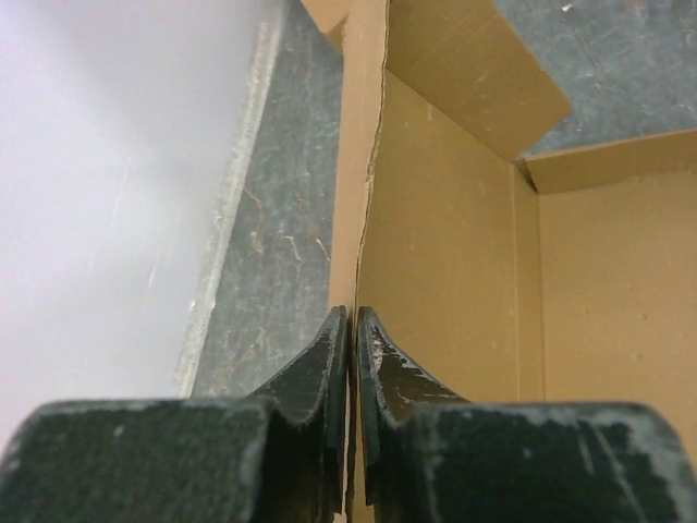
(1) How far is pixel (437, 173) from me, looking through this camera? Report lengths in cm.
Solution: about 24.7 cm
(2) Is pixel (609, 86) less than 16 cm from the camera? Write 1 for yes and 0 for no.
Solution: 0
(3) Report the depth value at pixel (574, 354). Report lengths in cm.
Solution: about 33.2 cm
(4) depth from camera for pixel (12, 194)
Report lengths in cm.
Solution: about 38.8 cm
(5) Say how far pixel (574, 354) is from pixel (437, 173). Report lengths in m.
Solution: about 0.196 m
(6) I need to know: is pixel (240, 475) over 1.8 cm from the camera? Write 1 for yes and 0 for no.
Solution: 1
